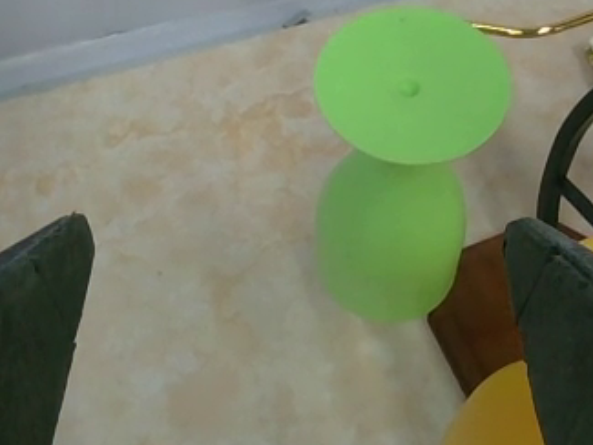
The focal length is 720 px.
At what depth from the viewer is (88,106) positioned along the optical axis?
0.571 metres

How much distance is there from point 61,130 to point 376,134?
37.4cm

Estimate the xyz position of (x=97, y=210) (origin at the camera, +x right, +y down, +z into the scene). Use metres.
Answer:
(-0.147, -0.010, 0.529)

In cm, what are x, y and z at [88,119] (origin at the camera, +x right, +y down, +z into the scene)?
(-16.7, -8.3, 56.6)

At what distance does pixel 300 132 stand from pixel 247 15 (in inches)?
5.17

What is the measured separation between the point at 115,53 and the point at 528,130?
1.137 ft

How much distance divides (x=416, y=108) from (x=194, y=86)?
35.0cm

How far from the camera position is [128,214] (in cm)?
52.8

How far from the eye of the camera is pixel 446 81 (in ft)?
0.875

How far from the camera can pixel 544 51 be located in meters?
0.594

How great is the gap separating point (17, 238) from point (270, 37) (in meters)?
0.262

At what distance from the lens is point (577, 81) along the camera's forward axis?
22.89 inches

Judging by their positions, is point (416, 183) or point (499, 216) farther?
point (499, 216)

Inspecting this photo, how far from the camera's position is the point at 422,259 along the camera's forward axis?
0.341 metres

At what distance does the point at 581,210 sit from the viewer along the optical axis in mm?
394

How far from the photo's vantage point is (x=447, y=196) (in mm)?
330

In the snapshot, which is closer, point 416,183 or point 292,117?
point 416,183

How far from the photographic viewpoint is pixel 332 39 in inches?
11.02

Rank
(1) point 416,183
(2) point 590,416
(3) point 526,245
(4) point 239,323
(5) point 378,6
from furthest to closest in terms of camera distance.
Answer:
(5) point 378,6, (4) point 239,323, (1) point 416,183, (3) point 526,245, (2) point 590,416

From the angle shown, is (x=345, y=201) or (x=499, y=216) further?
(x=499, y=216)

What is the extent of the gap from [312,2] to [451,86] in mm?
388

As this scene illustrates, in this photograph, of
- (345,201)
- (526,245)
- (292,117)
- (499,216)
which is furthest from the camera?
(292,117)

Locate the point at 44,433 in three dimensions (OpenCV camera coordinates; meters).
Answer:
(-0.044, 0.036, 0.128)
